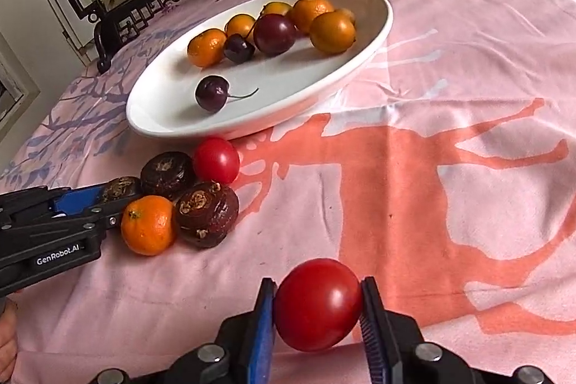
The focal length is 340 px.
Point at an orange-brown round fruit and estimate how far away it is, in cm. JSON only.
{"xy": [332, 32], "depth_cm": 25.5}
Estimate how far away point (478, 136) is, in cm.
18.3
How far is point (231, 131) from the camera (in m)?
0.211
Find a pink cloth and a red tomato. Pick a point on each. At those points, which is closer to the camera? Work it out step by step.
Pink cloth: pixel (531, 196), depth ≈ 14.9 cm
Red tomato: pixel (317, 306), depth ≈ 10.3 cm
Compare the depths: 10.3 < 14.9
Closer to the camera: red tomato
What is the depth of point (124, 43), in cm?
57.1
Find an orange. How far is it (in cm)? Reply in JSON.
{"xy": [147, 221], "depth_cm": 18.6}
